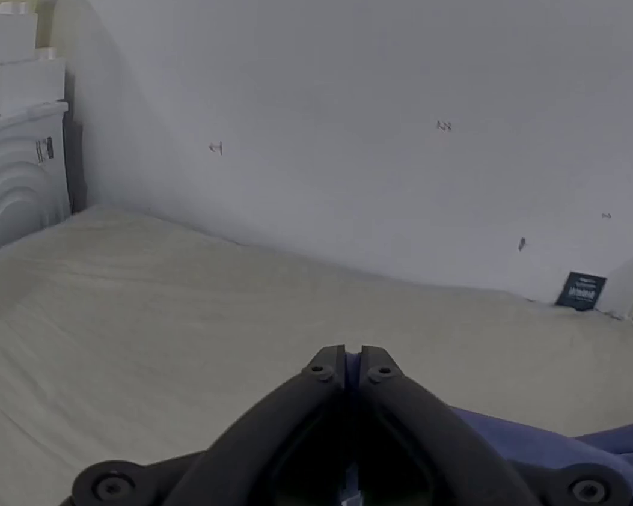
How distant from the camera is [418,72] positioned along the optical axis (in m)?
0.765

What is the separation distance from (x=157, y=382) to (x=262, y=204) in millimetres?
628

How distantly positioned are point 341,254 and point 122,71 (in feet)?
3.186

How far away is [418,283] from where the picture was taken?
1028 mm

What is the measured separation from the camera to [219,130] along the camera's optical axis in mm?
959

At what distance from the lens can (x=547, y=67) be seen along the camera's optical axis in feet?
2.194

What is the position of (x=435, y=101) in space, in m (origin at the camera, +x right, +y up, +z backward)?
(0.309, 0.394, -0.790)

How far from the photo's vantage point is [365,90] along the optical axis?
2.683 ft

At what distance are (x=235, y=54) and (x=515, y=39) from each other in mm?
780

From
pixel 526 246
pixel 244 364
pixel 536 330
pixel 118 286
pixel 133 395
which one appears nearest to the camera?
pixel 133 395

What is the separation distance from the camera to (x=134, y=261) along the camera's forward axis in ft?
2.758

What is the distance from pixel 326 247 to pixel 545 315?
2.368ft

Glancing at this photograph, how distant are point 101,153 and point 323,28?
3.046 feet

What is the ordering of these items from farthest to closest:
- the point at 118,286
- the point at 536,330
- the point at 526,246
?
the point at 526,246, the point at 536,330, the point at 118,286

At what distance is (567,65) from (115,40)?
143.3 centimetres

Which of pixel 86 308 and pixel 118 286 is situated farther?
pixel 118 286

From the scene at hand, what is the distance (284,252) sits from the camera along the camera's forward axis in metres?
1.073

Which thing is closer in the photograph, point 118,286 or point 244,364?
point 244,364

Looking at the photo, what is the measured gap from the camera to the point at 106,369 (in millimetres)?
547

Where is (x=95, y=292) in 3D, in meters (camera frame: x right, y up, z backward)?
(-0.523, -0.109, -0.707)

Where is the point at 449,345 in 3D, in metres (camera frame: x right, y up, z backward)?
(0.309, -0.230, -0.758)

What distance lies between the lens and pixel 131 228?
38.32 inches

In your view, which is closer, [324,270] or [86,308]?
[86,308]
